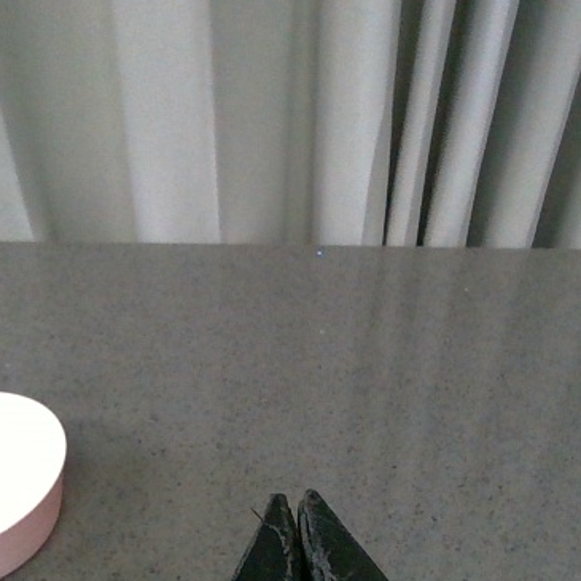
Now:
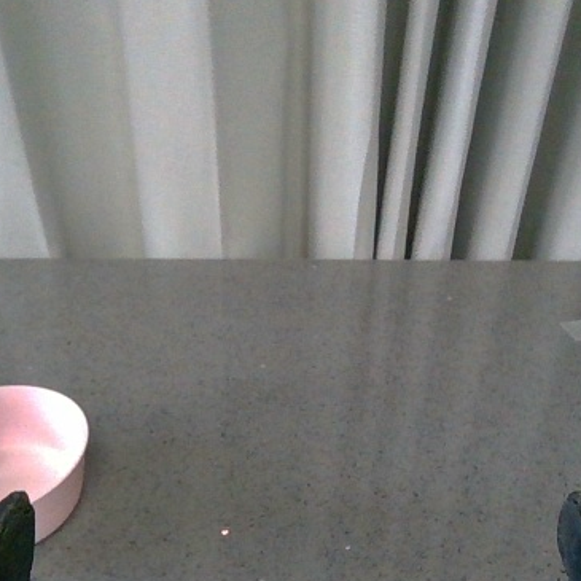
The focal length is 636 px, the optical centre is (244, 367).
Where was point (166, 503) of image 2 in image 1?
[154, 527]
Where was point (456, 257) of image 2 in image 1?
[472, 243]
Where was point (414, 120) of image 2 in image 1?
[432, 94]
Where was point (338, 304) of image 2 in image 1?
[345, 296]
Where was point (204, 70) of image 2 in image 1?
[202, 36]
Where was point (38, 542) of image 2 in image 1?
[13, 572]
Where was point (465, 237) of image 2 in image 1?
[482, 223]
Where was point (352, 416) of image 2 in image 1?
[362, 424]
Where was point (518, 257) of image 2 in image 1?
[539, 244]
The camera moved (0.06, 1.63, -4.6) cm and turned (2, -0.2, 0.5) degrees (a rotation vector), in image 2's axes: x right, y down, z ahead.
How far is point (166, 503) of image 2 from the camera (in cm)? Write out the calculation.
In image 1: (154, 527)
Lens distortion: small
Corrected for the turn = (154, 527) rotated by (-2, 0.2, -0.5) degrees = (157, 552)
Parallax in y = 552 - 503 = 49 px
Pixels from centre = 552 - 367 = 185 px
Depth = (focal length · move down - pixels from centre · move ahead) / parallax = (636 · 1.63 - 185 · (-4.6)) / 49 = (1036.68 - (-851)) / 49 = 1887.68 / 49 = 38.5 cm
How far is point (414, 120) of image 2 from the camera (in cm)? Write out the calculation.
In image 1: (432, 94)
Lens distortion: small
Corrected for the turn = (432, 94) rotated by (-2, 0.2, -0.5) degrees = (429, 118)
Parallax in x = 429 - 414 = 15 px
Pixels from centre = 429 - 244 = 185 px
Depth = (focal length · move right - pixels from centre · move ahead) / parallax = (636 · 0.06 - 185 · (-4.6)) / 15 = (38.16 - (-851)) / 15 = 889.16 / 15 = 59.3 cm
